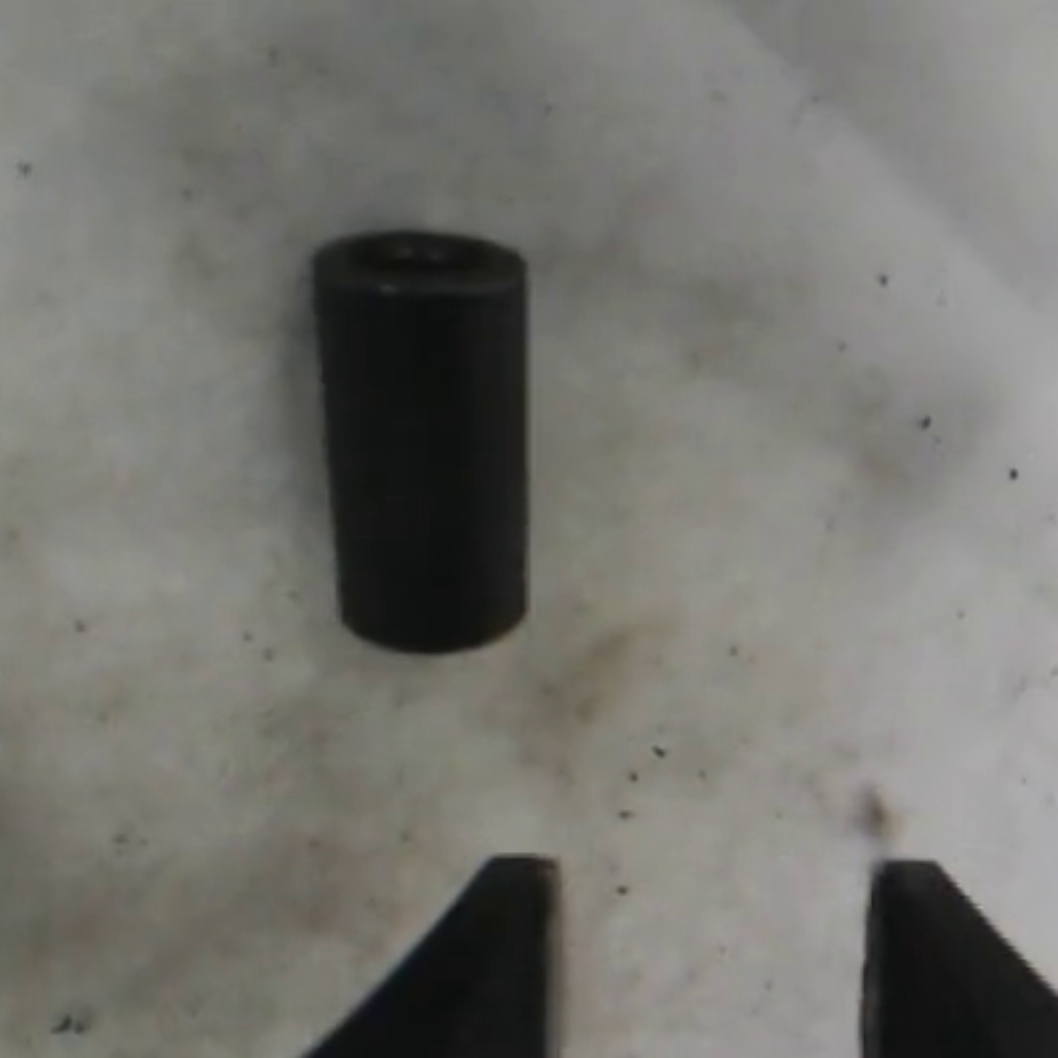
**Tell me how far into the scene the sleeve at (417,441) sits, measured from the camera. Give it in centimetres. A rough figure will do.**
11

